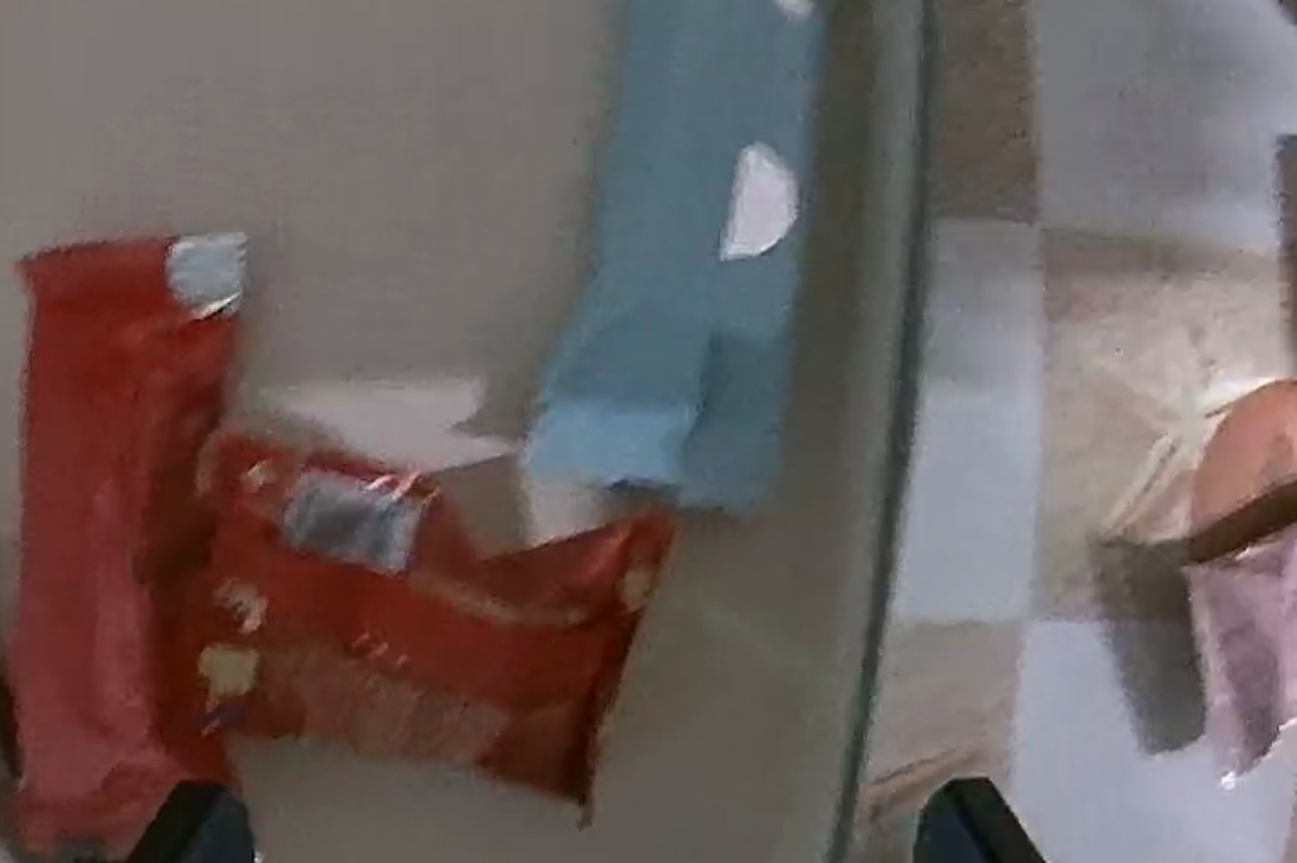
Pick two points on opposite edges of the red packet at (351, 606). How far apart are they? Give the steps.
Real size ≈ 6.6 cm
Edge pixels: (191, 574), (625, 661)
Size in the image = sqrt((625 - 191)^2 + (661 - 574)^2) = 443 px
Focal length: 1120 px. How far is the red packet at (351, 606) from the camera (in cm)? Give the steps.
Depth = focal length * real size / size in the image = 1120 * 6.6 / 443 = 16.7 cm
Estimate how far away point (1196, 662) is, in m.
0.17
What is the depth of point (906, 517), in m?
0.17
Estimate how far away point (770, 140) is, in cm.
15.5
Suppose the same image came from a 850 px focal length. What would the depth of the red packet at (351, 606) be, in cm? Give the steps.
Depth = focal length * real size / size in the image = 850 * 6.6 / 443 = 12.7 cm
